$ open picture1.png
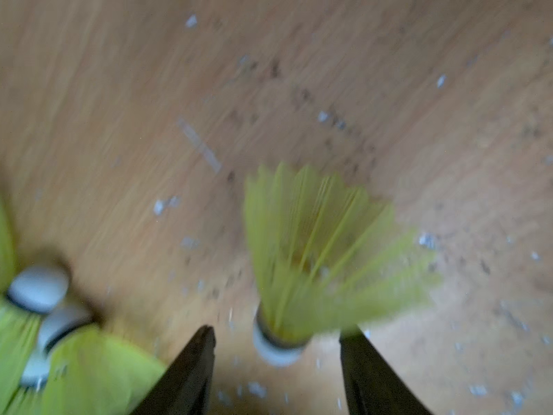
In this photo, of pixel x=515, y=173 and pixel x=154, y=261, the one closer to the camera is pixel x=515, y=173.
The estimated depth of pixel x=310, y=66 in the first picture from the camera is 9.5 cm.
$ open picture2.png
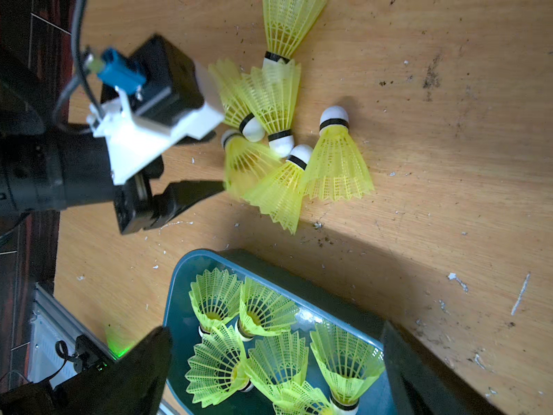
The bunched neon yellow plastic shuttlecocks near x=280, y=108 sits 23.1 cm from the camera.
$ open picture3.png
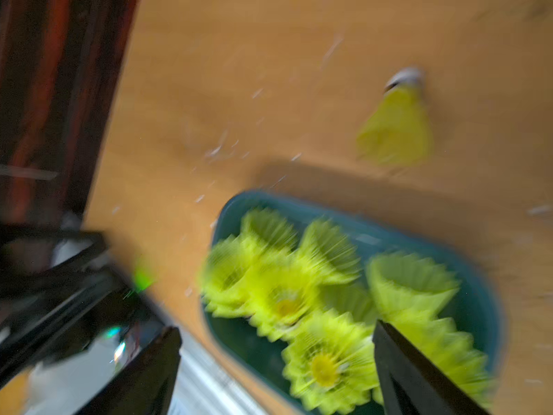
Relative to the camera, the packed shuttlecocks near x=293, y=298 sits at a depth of 21.7 cm.
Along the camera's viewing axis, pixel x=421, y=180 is 22.6 cm out.
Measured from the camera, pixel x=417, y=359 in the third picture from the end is 11.1 cm away.
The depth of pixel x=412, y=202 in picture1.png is 9.7 cm.
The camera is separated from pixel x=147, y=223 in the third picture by 40.8 cm.
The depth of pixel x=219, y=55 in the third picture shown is 35.3 cm.
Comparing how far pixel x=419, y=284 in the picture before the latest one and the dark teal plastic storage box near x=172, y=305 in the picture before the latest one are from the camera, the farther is the dark teal plastic storage box near x=172, y=305 in the picture before the latest one.
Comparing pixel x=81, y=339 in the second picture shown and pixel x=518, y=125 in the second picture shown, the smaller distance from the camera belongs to pixel x=518, y=125 in the second picture shown.
